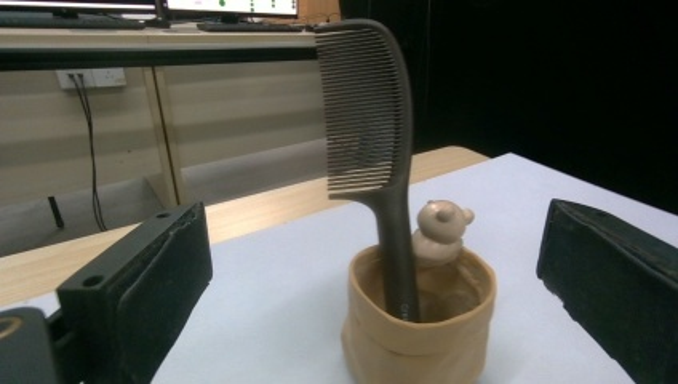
### Give me the depth of pixel (562, 66).
807 mm.

### Give me the depth of pixel (327, 244).
319 mm.

### Give me the depth of pixel (47, 184).
1112 mm.

### Give me the depth of pixel (517, 245).
336 mm.

### Give me the depth of pixel (578, 71).
776 mm.

### Give me the depth of pixel (274, 53).
1016 mm.

### Estimate depth: pixel (263, 200).
423 mm.

